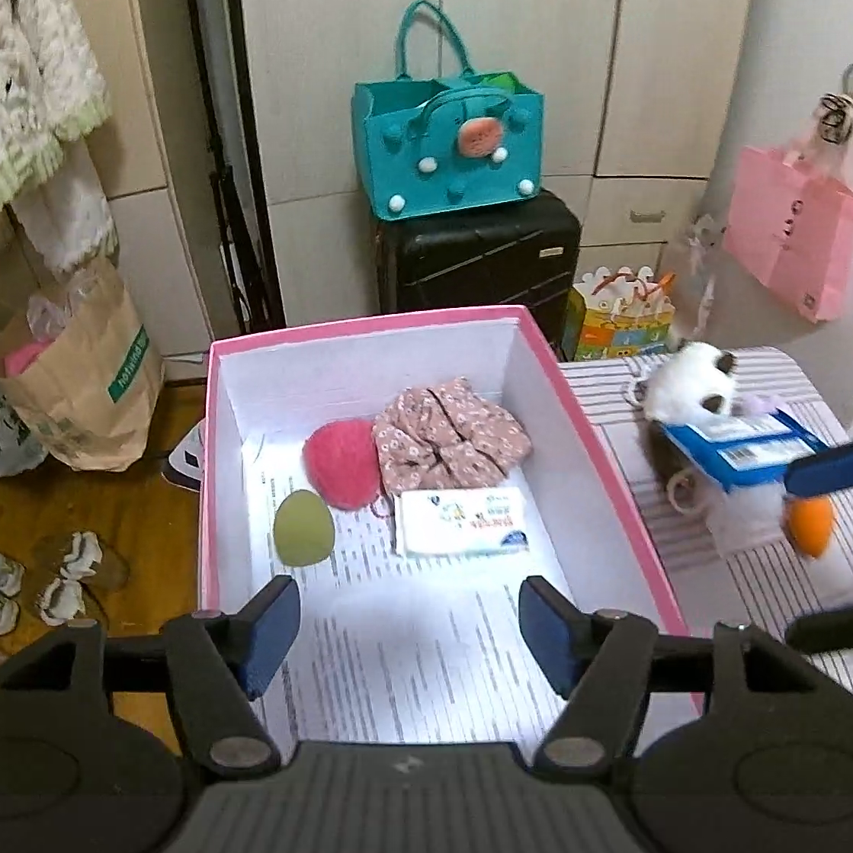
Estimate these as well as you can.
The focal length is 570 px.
Q1. If I poke the left side of the plush toy, as seen in the image, does it move closer to the tissue pack? Return JSON.
A1. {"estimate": "no"}

Q2. Suppose the photo is turned upside down. Does the tissue pack end up nearer the bottom than the plush toy? Return JSON.
A2. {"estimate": "no"}

Q3. Which way, left or right, should the view swing so the shot moves off the pink pompom and onto the orange sponge at [811, 524]? Return JSON.
A3. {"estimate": "right"}

Q4. Turn the picture a quarter turn counterclockwise: would the orange sponge at [811, 524] be below or above the tissue pack? Return JSON.
A4. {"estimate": "above"}

Q5. Suppose the camera were aimed squarely at the floral scrunchie. Which way, left or right, should it pan to center the blue packet at [741, 450]? Return JSON.
A5. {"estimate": "right"}

Q6. To tow the floral scrunchie farther from the blue packet at [741, 450], which way should the robot drag it, right or left? Return JSON.
A6. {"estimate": "left"}

